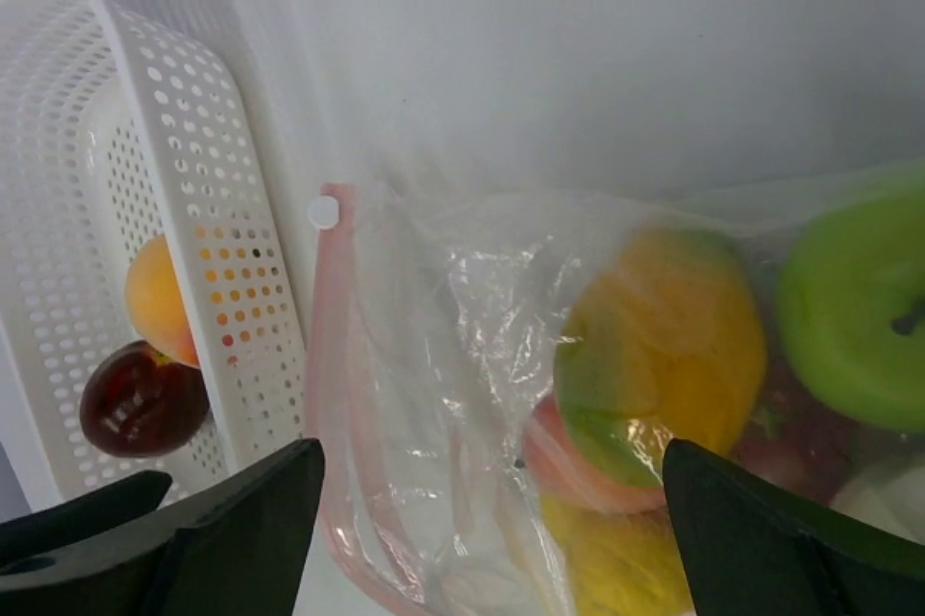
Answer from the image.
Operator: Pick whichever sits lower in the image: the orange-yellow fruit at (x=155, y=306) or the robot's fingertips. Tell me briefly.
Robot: In the image, the robot's fingertips appear lower than the orange-yellow fruit at (x=155, y=306).
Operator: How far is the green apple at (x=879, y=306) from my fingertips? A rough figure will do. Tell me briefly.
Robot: It's 11 centimetres.
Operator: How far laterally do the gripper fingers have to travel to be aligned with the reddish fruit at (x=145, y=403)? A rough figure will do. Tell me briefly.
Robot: From here, 23 centimetres to the left.
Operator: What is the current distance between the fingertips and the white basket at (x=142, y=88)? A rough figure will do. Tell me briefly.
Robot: That's about 27 centimetres.
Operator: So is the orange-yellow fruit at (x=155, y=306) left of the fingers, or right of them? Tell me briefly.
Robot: My answer: left.
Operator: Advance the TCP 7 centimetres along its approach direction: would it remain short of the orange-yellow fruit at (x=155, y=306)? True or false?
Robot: True
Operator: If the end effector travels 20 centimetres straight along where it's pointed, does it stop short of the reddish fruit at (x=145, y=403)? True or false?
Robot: False
